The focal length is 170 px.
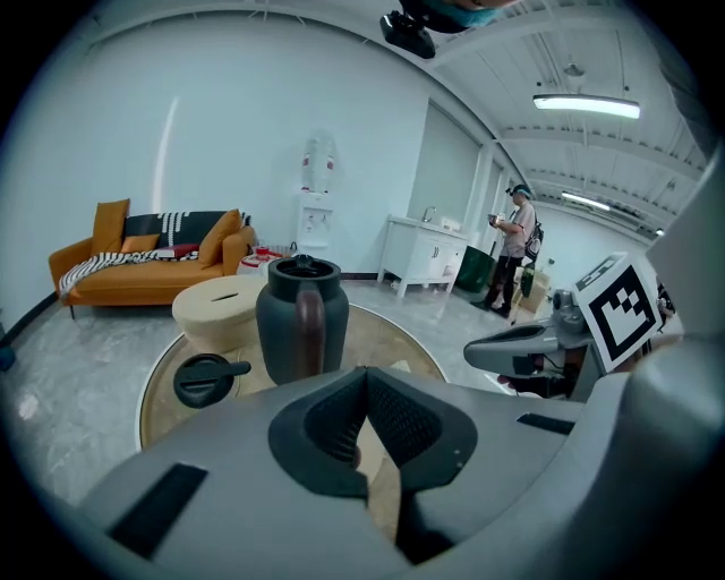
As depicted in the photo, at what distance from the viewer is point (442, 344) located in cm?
118.4

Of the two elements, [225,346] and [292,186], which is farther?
[292,186]

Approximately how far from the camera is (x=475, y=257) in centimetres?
220.8

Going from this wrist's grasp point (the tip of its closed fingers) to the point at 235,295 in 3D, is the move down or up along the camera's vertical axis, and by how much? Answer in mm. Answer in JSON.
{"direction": "up", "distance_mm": 33}

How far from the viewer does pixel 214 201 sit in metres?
1.077

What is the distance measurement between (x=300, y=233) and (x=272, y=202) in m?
0.447

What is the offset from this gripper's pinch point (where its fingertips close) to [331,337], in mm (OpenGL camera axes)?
(-50, -13, -104)

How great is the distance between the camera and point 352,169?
148.8 centimetres

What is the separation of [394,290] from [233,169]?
1983 mm

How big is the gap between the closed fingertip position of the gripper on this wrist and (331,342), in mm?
121

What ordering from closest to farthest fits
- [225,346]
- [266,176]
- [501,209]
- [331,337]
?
[331,337] → [225,346] → [266,176] → [501,209]

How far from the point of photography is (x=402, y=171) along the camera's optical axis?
5.655 ft

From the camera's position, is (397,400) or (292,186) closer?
(397,400)

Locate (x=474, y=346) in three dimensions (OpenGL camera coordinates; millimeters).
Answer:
(116, -64, -158)

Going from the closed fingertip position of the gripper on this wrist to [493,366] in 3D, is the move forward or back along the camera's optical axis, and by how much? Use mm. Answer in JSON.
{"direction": "forward", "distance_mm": 27}

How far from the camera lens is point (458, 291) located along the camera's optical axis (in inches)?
95.16

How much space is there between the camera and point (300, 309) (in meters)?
0.140

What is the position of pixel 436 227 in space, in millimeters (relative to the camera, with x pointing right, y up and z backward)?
(740, 598, -1617)

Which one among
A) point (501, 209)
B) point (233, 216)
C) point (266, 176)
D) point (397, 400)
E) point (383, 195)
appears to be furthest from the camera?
point (501, 209)

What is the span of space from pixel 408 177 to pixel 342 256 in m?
1.219

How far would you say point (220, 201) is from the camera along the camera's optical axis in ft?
3.612

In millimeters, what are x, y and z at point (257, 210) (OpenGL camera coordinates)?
(-924, 660, -1284)

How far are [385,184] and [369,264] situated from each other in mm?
937

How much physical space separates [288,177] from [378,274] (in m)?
1.457

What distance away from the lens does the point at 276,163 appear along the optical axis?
1.184 m

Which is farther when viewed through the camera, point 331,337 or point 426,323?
point 426,323

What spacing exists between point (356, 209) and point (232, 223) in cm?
118.8
